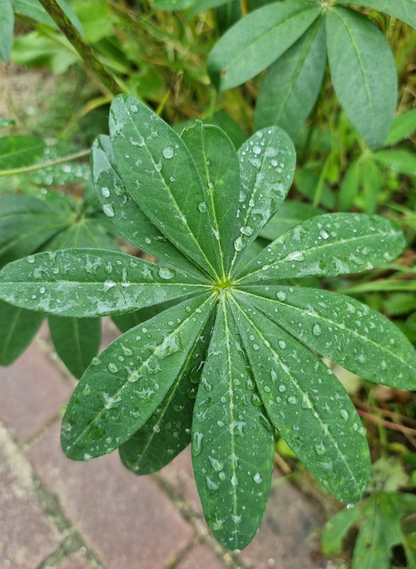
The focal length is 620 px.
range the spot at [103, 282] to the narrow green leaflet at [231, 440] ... 64 mm
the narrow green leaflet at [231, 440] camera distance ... 195 mm
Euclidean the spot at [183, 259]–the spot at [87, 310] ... 40 mm
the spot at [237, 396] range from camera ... 198 mm
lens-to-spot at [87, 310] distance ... 193 mm
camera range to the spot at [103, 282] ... 197 mm
